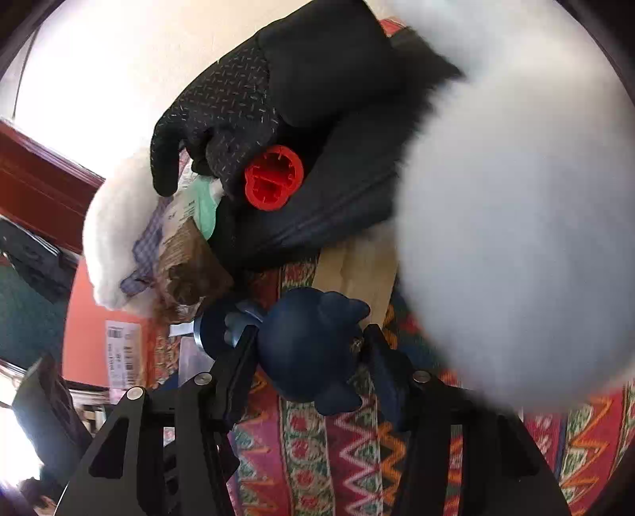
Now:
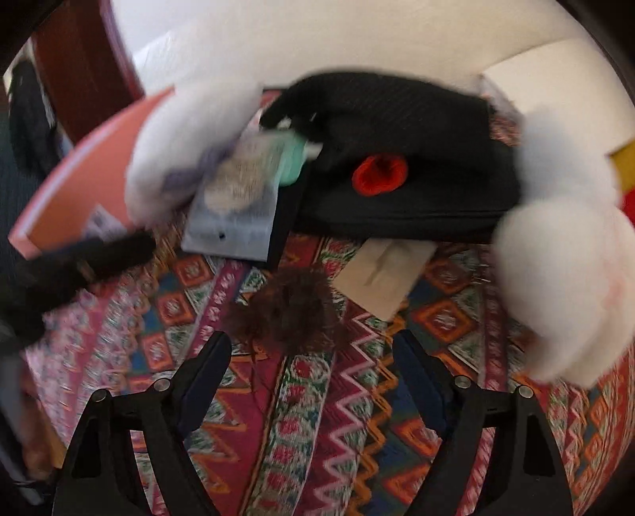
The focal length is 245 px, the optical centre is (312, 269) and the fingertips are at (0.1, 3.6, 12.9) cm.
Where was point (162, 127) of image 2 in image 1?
[93, 249]
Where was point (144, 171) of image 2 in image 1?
[104, 289]
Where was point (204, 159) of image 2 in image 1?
[139, 254]
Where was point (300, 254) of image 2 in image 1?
[266, 297]
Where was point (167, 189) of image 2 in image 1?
[133, 295]
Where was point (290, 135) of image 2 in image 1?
[197, 183]
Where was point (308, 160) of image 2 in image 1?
[220, 199]
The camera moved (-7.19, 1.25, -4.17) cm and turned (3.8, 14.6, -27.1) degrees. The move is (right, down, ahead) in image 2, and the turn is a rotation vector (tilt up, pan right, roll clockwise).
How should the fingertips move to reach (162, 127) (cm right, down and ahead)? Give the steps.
Same point in image 1: (93, 249)
Lens distortion: too large to triangulate
Depth by eye: about 13.7 cm
Right of the camera: about -11.5 cm
Down from the camera: about -10.9 cm
From the fingertips = (right, down, depth) - fingertips = (-11.5, -10.9, 13.7) - (0.1, 3.6, 12.9) = (-11.6, -14.5, 0.8) cm
Between the fingers? no
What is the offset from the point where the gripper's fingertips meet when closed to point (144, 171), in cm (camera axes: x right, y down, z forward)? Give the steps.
Same point in image 1: (104, 289)
Lens distortion: too large to triangulate
Depth by eye: about 14.8 cm
Right of the camera: about -13.2 cm
Down from the camera: about -7.8 cm
From the fingertips = (right, down, depth) - fingertips = (-13.2, -7.8, 14.8) - (0.1, 3.6, 12.9) = (-13.3, -11.4, 1.9) cm
Between the fingers? no
